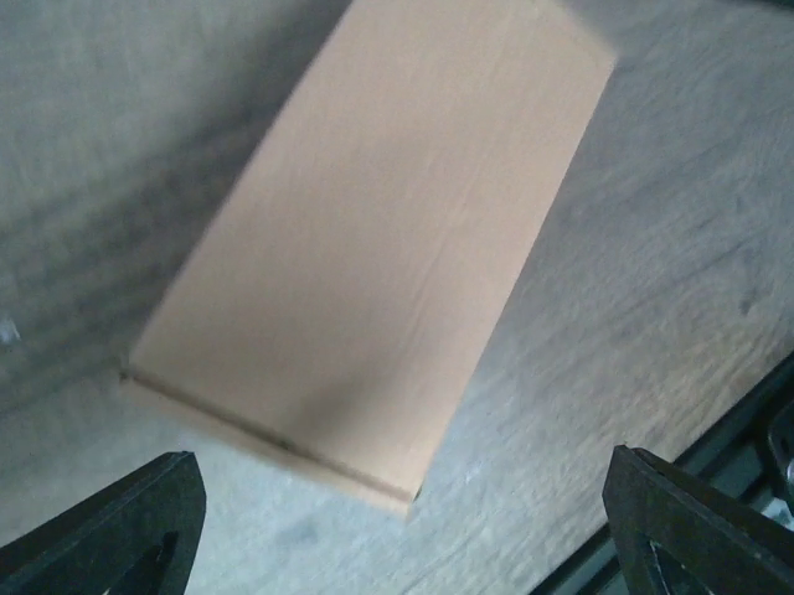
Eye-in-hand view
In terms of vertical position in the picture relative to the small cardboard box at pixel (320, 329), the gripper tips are further down.
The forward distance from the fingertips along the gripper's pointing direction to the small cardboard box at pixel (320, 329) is 5.1 cm.
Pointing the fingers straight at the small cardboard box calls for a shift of 2.4 cm to the left and 0.6 cm up.
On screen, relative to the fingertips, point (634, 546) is lower.
